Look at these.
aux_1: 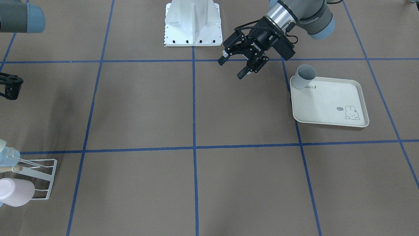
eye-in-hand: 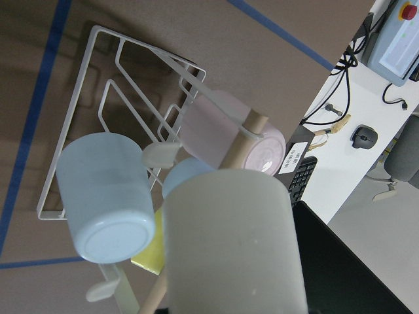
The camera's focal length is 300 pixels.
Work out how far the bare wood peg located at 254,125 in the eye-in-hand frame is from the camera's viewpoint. approx. 20.5 centimeters
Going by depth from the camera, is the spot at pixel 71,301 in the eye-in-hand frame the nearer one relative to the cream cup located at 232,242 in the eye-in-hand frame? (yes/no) no
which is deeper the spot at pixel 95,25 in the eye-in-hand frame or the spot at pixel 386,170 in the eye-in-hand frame the spot at pixel 386,170 in the eye-in-hand frame
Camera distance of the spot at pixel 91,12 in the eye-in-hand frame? approx. 27.2 centimeters
